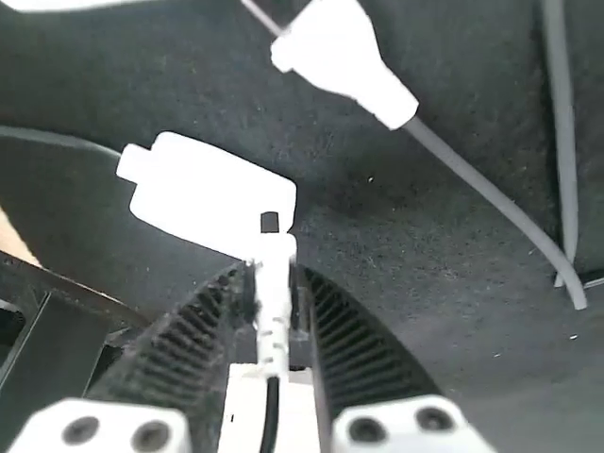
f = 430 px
the white two-prong plug at [274, 284] / the spot at pixel [461, 340] distance ... 13.9 cm
the white outlet socket at [209, 192] / the spot at pixel [214, 383] distance ... 7.9 cm
est. distance the spot at pixel [544, 100] to the spot at pixel [343, 38] ... 6.0 cm
distant one of the spot at pixel [355, 269], the white outlet socket at [209, 192] ... The spot at pixel [355, 269]
direct distance the spot at pixel [47, 237]–the spot at pixel [422, 255] ... 15.7 cm
estimated depth of the white two-prong plug at [274, 284] ... 12.8 cm
